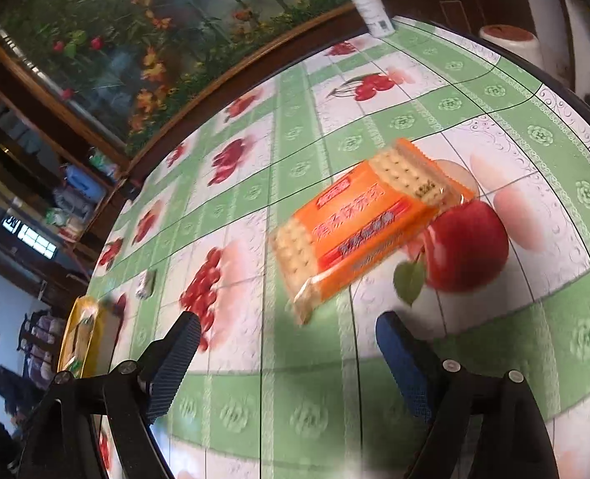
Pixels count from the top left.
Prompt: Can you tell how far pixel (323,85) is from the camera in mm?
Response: 291

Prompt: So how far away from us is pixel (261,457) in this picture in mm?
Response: 105

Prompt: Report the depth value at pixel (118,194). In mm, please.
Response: 1265

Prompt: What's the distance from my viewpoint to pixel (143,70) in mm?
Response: 860

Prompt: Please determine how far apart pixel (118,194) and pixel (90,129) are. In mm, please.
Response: 454

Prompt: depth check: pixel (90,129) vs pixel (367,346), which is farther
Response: pixel (90,129)

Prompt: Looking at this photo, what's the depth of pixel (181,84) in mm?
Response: 996

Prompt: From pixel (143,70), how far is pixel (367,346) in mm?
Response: 1359

